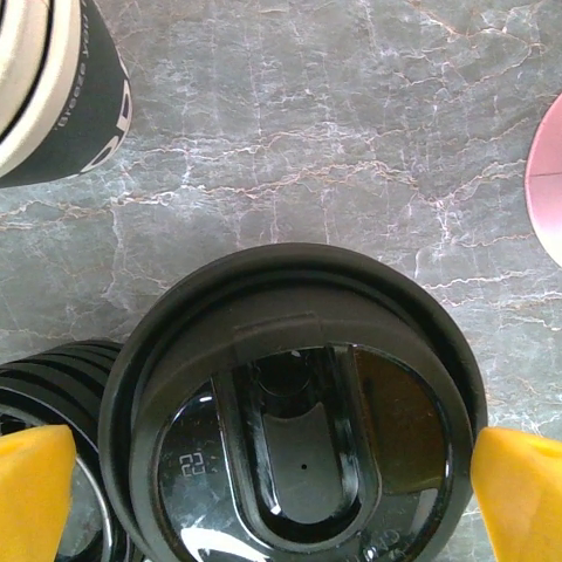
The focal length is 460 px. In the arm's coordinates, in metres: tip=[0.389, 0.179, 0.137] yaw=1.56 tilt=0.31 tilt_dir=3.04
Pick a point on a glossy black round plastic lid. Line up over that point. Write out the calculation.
Glossy black round plastic lid: pixel (293, 410)
Spot straight below the gripper: (275, 449)
Error right in the image ≈ 0.004 m
Error up in the image ≈ 0.010 m
Image right, in the arm's axes = (cos(yaw), sin(yaw)) = (cos(1.56), sin(1.56)) = (0.011, 1.000)
Image up, in the arm's axes = (-sin(yaw), cos(yaw)) = (-1.000, 0.011)
Move = error right * image right + error up * image up = 0.004 * (0.011, 1.000) + 0.010 * (-1.000, 0.011) = (-0.010, 0.004) m
New position = tip + move = (0.389, 0.179) + (-0.010, 0.004) = (0.379, 0.183) m
Length of the move = sqrt((-0.010)^2 + 0.004^2) = 0.011 m
Lined up before moving (within 0.02 m)? 0.011 < 0.02, so yes
